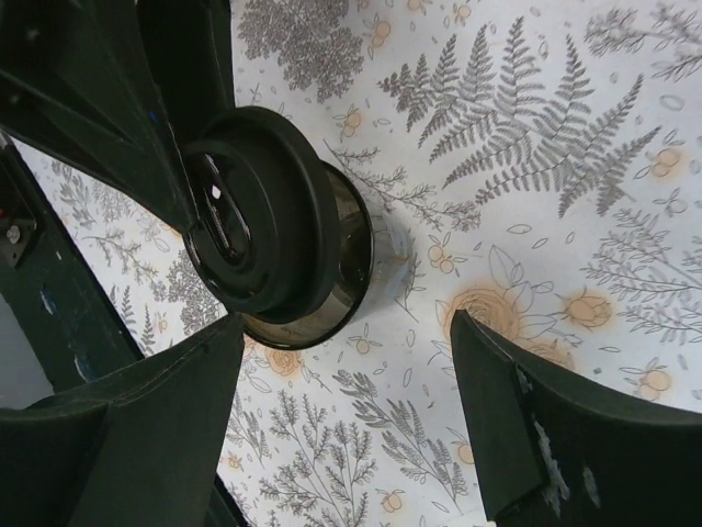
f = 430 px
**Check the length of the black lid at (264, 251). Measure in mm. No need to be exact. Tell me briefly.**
Around 84mm long.

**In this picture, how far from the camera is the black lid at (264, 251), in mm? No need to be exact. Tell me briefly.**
Estimated at 154mm.

